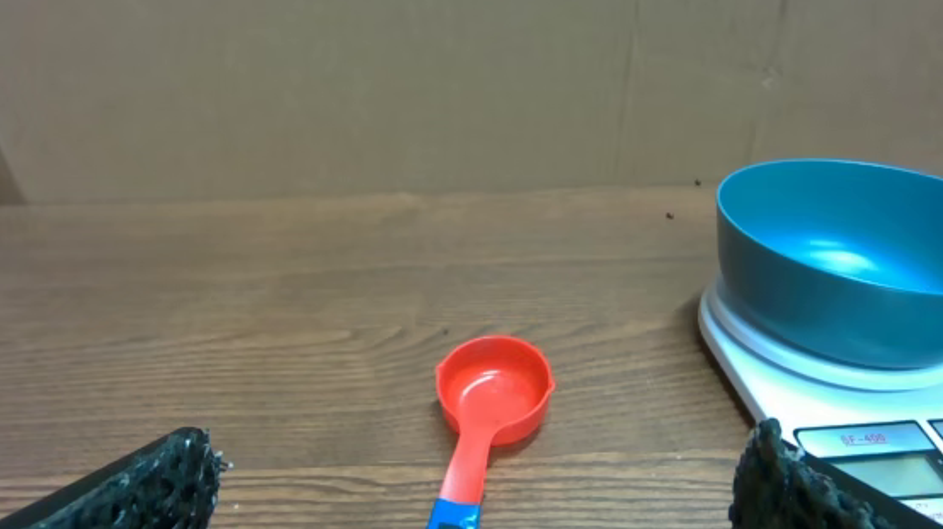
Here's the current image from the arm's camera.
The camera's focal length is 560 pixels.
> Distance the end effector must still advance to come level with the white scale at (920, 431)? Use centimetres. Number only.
14.4
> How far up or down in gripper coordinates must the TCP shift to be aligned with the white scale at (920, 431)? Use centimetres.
down: 12.7
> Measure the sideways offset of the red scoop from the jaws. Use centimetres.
right: 0.7
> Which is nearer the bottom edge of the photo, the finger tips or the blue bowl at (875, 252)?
the finger tips
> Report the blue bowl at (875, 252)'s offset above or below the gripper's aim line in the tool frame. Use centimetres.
down: 8.6
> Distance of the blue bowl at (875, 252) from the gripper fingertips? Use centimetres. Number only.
39.1
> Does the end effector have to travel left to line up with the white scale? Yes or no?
no
